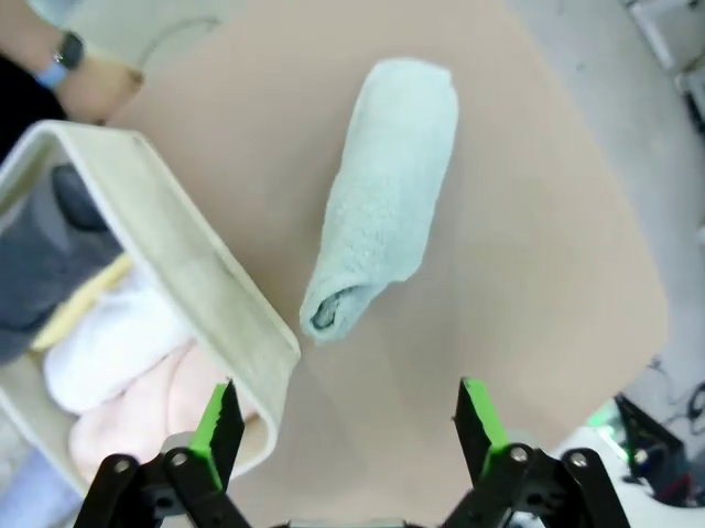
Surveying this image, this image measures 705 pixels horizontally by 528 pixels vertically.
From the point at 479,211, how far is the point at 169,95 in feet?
1.031

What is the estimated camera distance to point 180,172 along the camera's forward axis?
0.342 meters

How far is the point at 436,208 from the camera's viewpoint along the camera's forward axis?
0.358 metres

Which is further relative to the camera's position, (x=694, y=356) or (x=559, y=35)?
(x=694, y=356)

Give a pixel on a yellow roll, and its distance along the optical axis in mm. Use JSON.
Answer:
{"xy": [76, 303], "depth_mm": 283}

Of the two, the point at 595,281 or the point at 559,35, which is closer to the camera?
the point at 595,281

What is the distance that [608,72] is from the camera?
1.188 m

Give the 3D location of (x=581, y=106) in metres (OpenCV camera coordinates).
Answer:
(0.831, -0.605, 1.211)

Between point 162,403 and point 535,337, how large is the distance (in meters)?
0.363

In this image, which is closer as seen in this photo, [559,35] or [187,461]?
[187,461]

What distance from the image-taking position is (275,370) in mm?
289

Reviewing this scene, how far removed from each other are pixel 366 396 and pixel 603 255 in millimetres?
293

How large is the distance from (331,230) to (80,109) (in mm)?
336

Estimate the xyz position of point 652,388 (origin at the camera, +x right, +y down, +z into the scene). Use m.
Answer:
(1.408, 0.549, 1.455)

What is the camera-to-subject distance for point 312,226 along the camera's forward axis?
1.170ft

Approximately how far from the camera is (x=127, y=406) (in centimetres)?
29.7

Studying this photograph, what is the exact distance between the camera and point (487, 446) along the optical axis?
0.098 metres

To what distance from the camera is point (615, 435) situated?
0.551 m

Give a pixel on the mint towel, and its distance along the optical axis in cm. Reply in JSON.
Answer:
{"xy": [381, 198], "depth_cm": 20.0}
